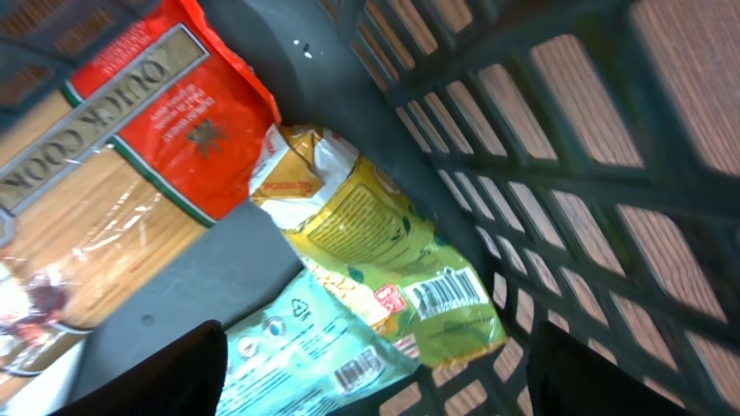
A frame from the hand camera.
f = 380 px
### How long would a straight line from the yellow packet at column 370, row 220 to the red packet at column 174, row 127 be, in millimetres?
Estimated: 96 millimetres.

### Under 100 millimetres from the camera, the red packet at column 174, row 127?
Nope.

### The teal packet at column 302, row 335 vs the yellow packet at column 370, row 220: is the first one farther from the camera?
Yep.

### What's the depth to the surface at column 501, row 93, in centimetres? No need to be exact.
Roughly 9 centimetres from the viewpoint.

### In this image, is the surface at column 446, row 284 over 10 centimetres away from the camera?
Yep.

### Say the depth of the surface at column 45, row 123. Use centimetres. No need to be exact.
15 centimetres, roughly.

